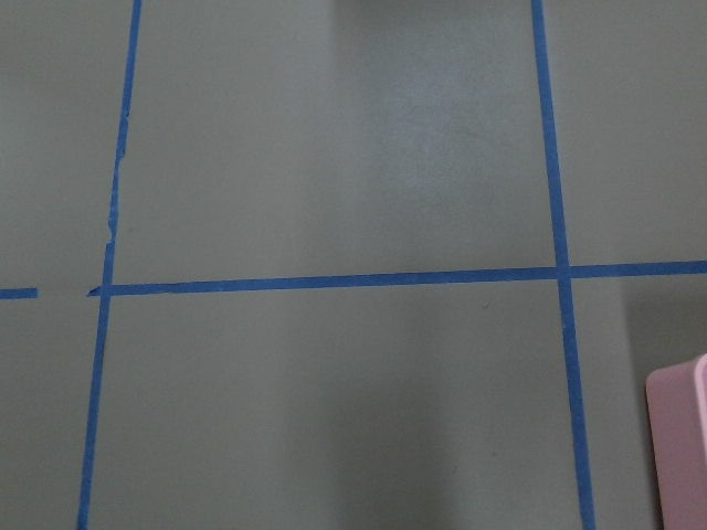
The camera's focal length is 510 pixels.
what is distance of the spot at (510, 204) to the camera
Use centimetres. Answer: 43.0 cm
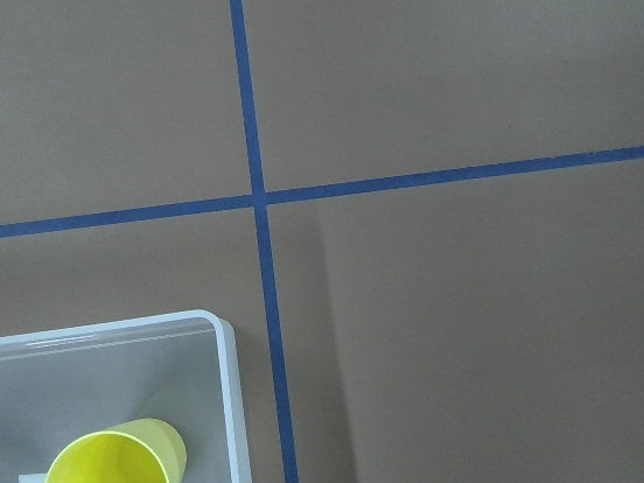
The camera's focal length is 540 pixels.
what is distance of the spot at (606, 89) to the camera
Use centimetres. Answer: 43.5 cm
